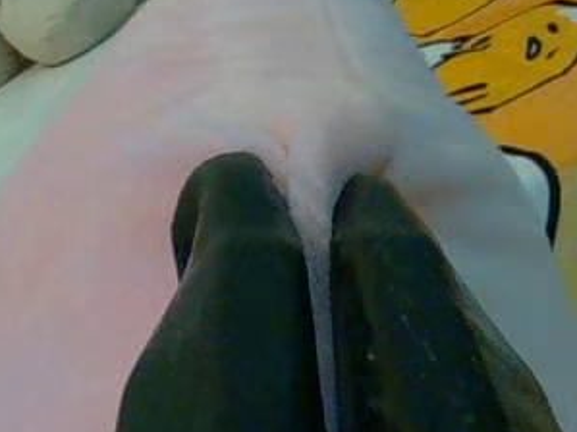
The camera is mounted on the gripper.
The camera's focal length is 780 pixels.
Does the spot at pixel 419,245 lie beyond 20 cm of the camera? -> no
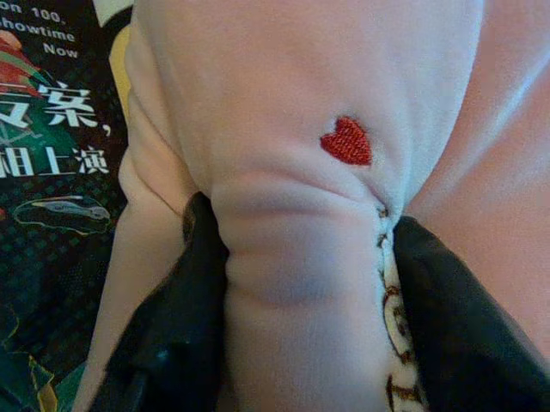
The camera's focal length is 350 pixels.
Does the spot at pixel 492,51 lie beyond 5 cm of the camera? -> yes
